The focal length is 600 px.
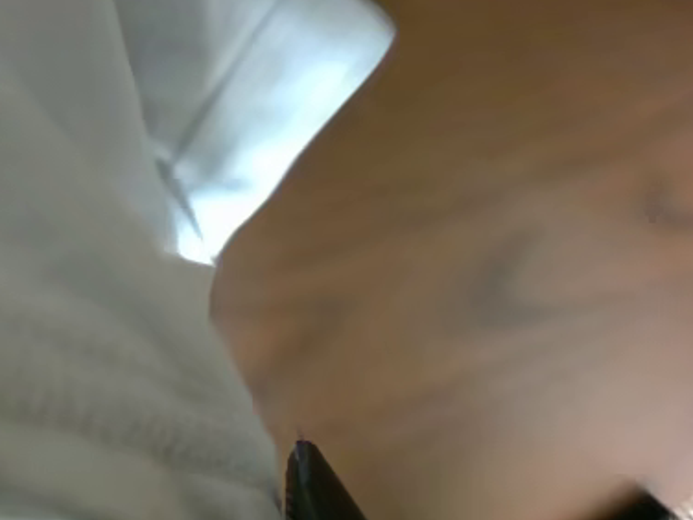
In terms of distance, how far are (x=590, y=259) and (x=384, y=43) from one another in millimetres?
125

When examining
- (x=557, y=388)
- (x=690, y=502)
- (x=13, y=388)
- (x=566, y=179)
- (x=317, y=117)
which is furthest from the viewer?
(x=690, y=502)

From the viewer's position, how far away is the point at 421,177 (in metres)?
0.167

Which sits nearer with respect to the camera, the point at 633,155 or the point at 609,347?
the point at 633,155

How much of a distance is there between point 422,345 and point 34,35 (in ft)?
0.474

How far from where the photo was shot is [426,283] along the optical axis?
0.186m

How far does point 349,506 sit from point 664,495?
0.369m

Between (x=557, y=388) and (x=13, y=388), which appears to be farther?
(x=557, y=388)

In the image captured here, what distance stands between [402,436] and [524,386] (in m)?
0.057

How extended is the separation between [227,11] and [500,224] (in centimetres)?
11.0

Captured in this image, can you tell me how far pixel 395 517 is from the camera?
23.8cm

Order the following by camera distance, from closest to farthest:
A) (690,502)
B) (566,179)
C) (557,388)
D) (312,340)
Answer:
(312,340)
(566,179)
(557,388)
(690,502)

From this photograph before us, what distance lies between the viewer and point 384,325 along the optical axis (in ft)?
0.608

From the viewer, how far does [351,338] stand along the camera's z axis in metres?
0.180

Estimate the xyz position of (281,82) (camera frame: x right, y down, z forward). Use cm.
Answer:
(-1.4, -3.8, 12.8)

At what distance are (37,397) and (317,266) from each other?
0.079m

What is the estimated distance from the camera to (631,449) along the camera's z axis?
322mm

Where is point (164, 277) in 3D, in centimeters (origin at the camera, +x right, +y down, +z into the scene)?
(-3.9, 0.4, 12.6)

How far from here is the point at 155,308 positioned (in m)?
0.121

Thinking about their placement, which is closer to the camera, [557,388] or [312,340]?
[312,340]

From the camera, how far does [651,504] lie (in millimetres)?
357

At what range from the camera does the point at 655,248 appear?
245 millimetres

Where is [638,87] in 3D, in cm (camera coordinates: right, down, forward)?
(8.7, -5.2, 19.8)
